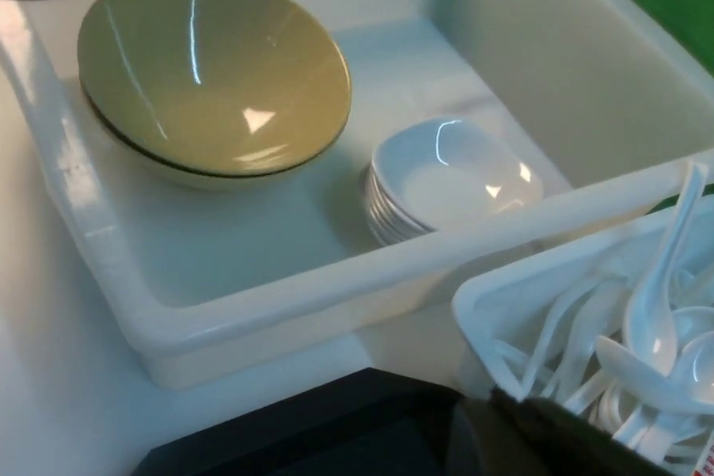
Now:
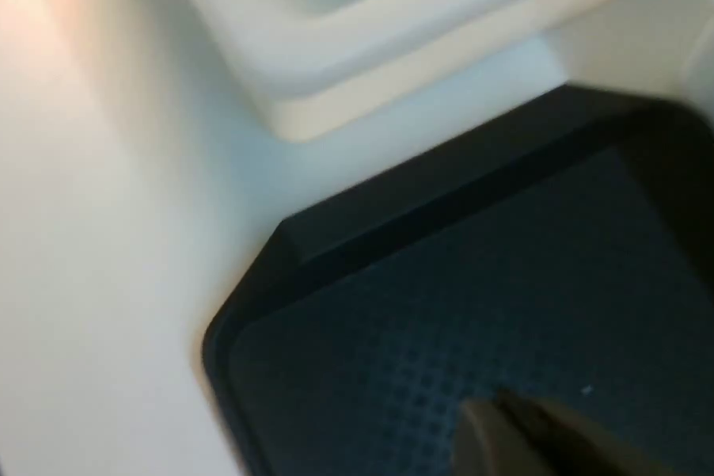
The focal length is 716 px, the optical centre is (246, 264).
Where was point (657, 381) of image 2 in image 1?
out of view
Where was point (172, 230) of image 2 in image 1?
[59, 454]
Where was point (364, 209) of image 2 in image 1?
[216, 447]
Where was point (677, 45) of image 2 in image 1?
[450, 348]
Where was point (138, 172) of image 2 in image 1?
[38, 404]
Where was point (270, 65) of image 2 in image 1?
[152, 332]
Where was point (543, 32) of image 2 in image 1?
[354, 331]
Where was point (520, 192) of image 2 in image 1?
[337, 446]
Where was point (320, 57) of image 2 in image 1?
[186, 330]
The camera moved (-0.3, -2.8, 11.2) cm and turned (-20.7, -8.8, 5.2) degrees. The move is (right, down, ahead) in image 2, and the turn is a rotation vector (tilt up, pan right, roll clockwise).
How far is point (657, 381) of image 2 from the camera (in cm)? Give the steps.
In image 1: out of view, so can't triangulate
Depth by eye ≈ 36.9 cm
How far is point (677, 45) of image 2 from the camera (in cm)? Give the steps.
In image 1: (450, 348)
Lens distortion: small
With the camera's turn undone = (450, 348) rotated by (20.7, 8.8, -5.2) degrees = (580, 56)
Shift in x = 580 - 677 = -97 px
Pixels from centre = 580 - 246 = 334 px
Depth = (focal length * move right - pixels from centre * move ahead) / shift = (716 * (-0.3) - 334 * 11.2) / (-97) = (-214.8 - 3740.8) / (-97) = -3955.6 / (-97) = 40.8 cm
